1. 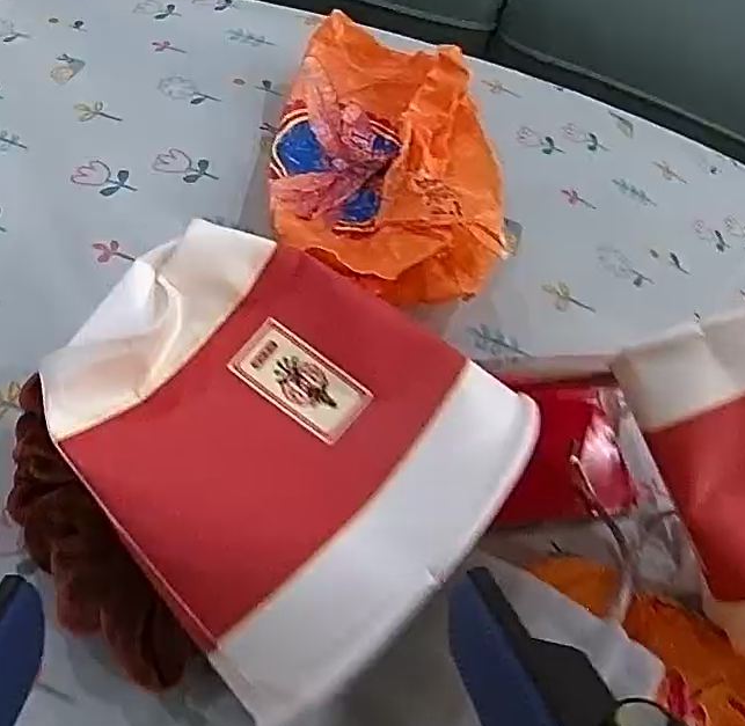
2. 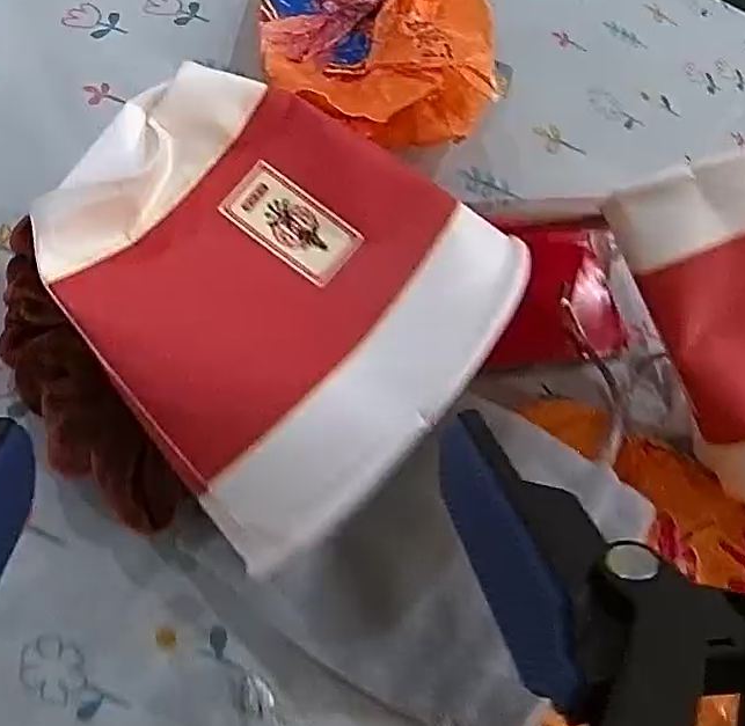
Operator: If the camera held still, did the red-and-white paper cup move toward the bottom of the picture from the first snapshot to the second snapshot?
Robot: no
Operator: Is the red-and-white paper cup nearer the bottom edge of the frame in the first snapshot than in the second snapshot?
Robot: yes
